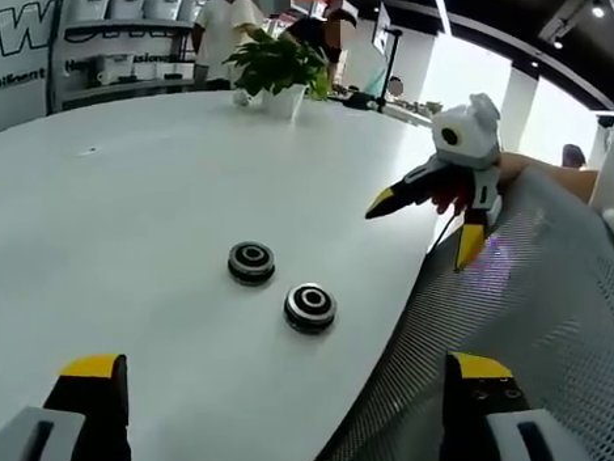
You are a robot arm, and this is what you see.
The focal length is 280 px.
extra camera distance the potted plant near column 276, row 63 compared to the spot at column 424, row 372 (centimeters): 58.2
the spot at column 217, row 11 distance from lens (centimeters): 121.6
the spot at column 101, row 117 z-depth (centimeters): 61.7
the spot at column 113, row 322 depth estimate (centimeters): 16.7
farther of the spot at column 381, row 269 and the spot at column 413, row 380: spot at column 381, row 269
